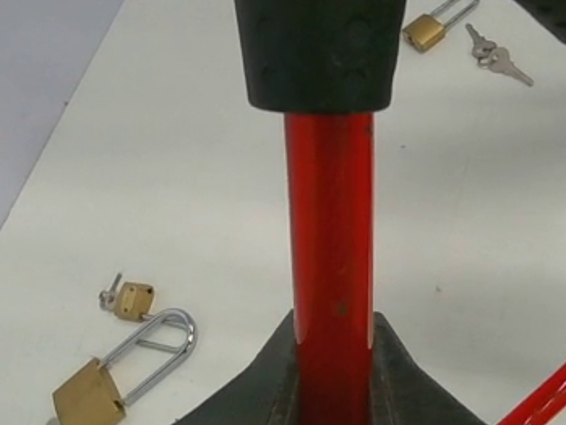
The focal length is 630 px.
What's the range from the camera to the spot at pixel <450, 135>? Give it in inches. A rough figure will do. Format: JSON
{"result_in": 19}
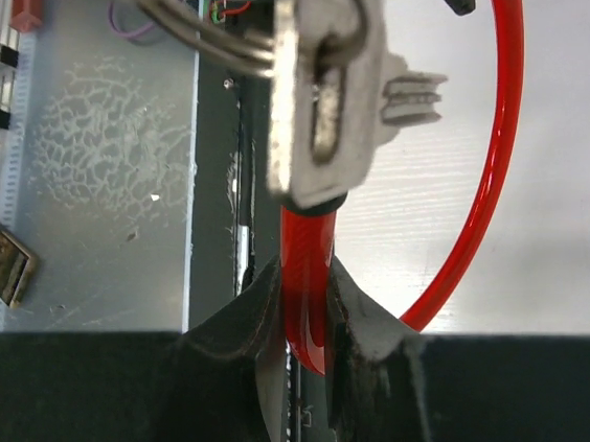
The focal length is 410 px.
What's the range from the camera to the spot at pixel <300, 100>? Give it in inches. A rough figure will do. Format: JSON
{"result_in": 3}
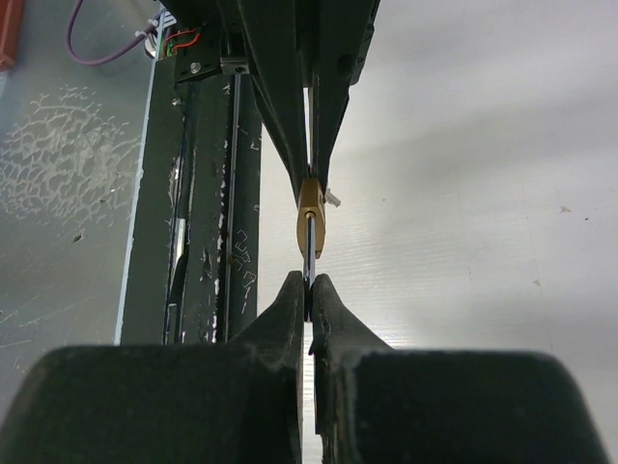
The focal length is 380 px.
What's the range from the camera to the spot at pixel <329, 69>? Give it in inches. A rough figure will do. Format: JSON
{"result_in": 6}
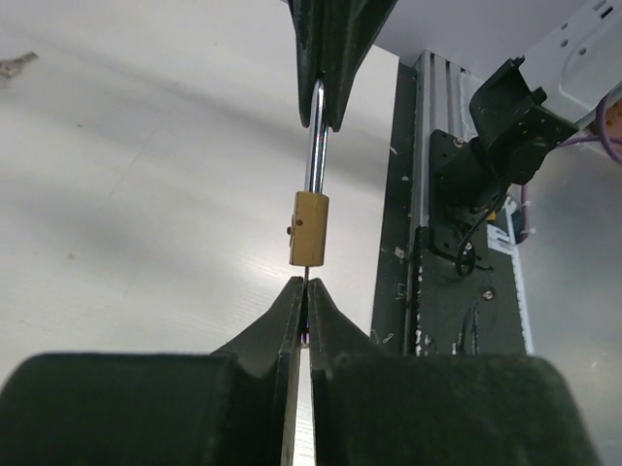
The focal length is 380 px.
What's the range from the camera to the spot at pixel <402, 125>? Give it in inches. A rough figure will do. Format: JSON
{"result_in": 20}
